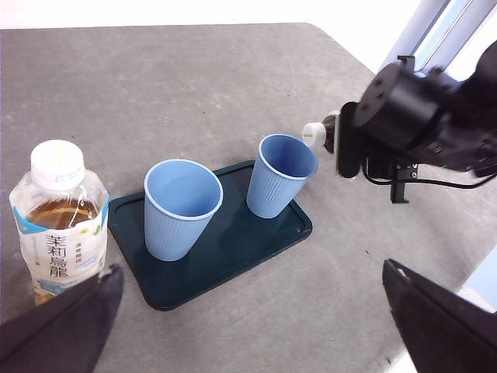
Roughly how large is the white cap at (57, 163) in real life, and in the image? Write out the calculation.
Actual size ≈ 3.3 cm
Edge pixels: (57, 140), (57, 189)
Size in the image = 189 − 140 = 49 px
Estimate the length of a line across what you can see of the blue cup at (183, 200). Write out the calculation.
Actual size ≈ 11.6 cm
Edge pixels: (183, 159), (183, 256)
Size in the image = 256 − 159 = 97 px
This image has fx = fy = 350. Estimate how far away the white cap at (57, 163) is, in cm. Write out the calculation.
Depth = focal length × actual size ÷ size in the image = 350 × 3.3 ÷ 49 = 23.6 cm
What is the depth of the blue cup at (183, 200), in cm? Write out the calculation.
Depth = focal length × actual size ÷ size in the image = 350 × 11.6 ÷ 97 = 41.9 cm
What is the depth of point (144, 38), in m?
0.747
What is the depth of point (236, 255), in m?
0.472
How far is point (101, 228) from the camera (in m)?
0.273
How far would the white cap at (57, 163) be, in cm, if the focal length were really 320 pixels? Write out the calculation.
Depth = focal length × actual size ÷ size in the image = 320 × 3.3 ÷ 49 = 21.6 cm
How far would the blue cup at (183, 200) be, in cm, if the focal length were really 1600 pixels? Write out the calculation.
Depth = focal length × actual size ÷ size in the image = 1600 × 11.6 ÷ 97 = 191.3 cm
